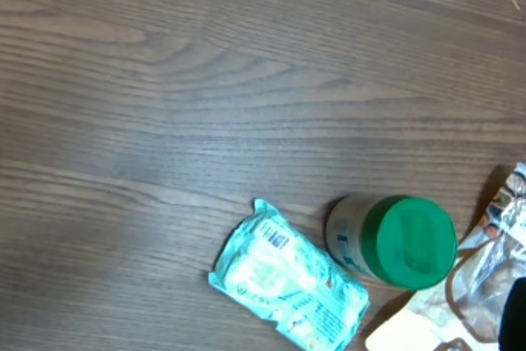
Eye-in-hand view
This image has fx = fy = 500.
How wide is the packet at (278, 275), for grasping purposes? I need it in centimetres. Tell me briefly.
About 6.8 cm.
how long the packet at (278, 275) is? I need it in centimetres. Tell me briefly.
My estimate is 12.1 cm.
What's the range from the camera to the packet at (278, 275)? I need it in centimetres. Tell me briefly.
About 39.0 cm from the camera.
